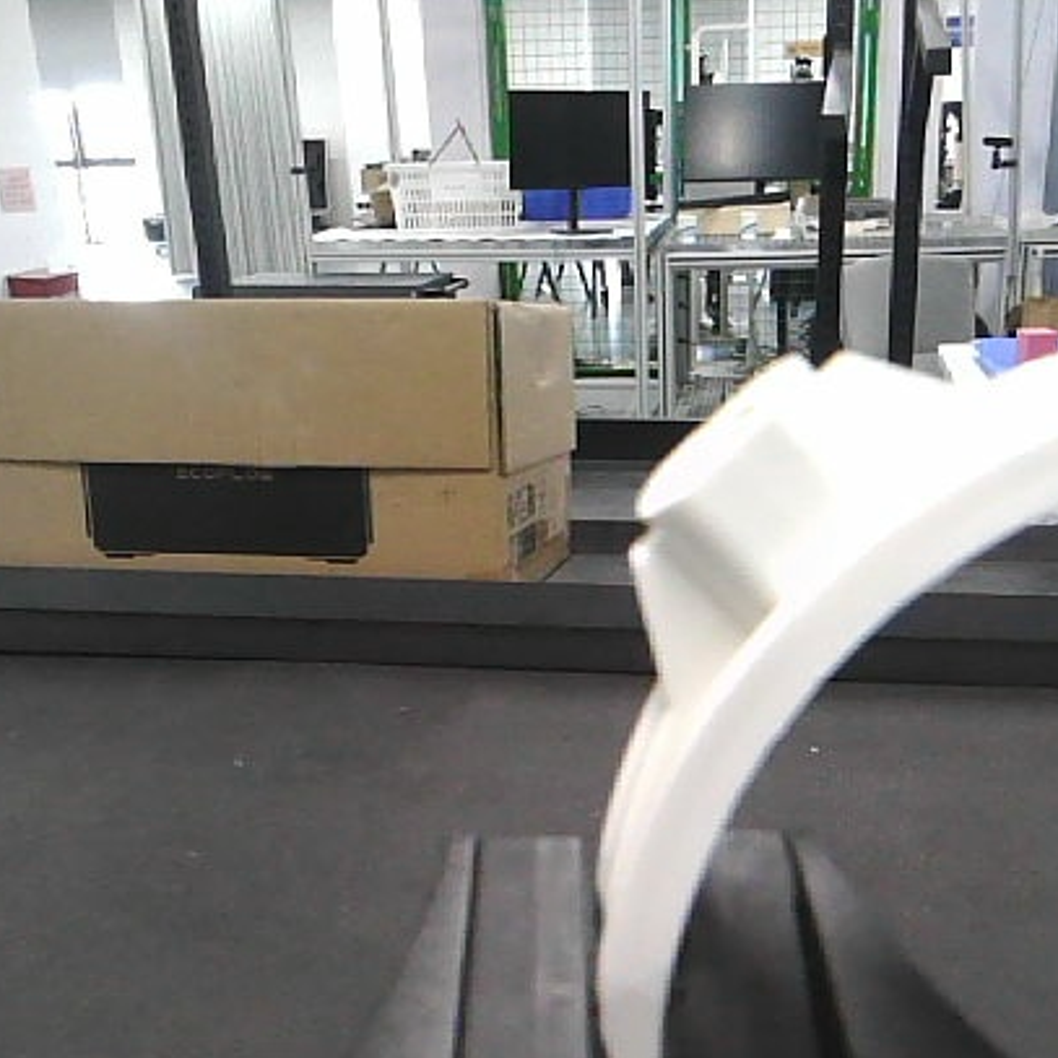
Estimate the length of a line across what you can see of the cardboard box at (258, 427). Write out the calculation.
Physical size: about 21.0 cm
Edges: (258, 302), (258, 570)
Size in pixels = 570 - 302 = 268 px
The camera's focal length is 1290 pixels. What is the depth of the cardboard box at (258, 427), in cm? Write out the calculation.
Depth = focal length * physical size / size in pixels = 1290 * 21.0 / 268 = 101.1 cm
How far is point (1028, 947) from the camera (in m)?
0.66
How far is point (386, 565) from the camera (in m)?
1.02
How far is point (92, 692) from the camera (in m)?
1.00
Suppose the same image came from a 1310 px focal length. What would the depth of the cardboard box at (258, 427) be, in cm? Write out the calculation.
Depth = focal length * physical size / size in pixels = 1310 * 21.0 / 268 = 102.6 cm
